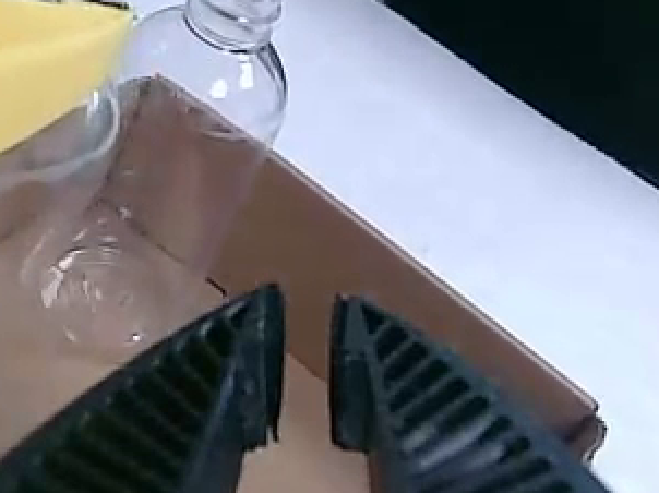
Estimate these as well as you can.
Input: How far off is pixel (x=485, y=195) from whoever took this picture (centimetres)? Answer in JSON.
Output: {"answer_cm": 42}
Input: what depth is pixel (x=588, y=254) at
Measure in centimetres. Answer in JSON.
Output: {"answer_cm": 42}
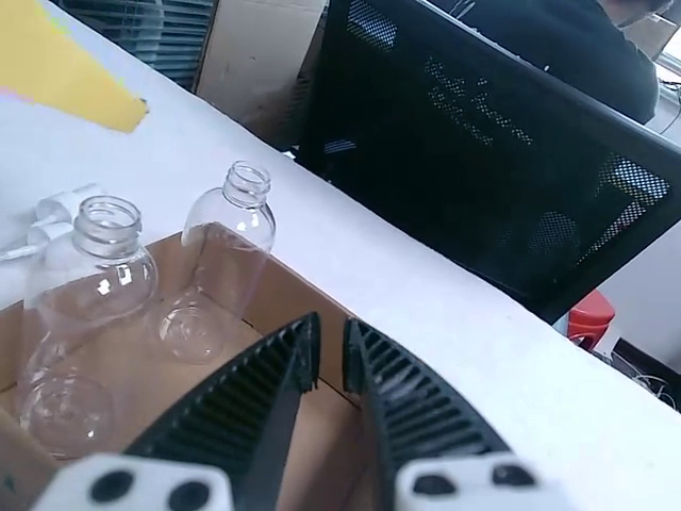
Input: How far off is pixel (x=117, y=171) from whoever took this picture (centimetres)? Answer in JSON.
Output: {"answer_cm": 39}
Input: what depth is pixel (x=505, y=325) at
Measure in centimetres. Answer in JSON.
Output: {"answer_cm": 44}
